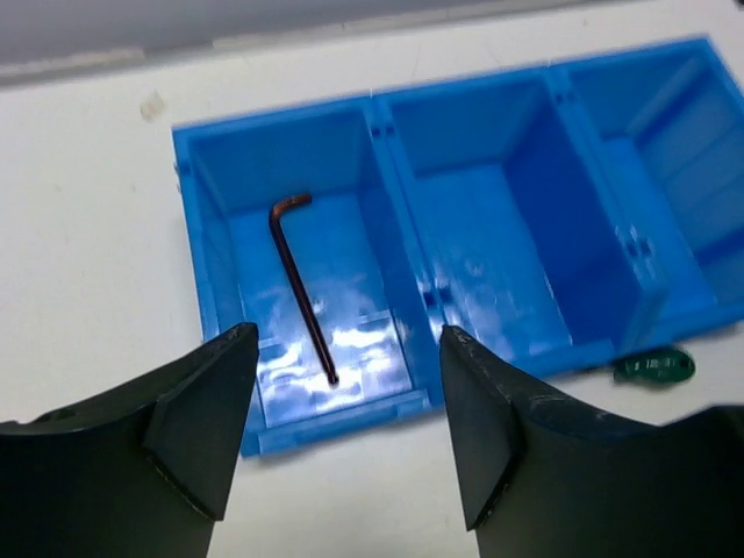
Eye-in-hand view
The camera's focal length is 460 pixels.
Relative to the brown hex key located at (298, 200), the gripper is on the right.
In the image, the sideways direction toward the blue tray located at (551, 209) for the gripper is right.
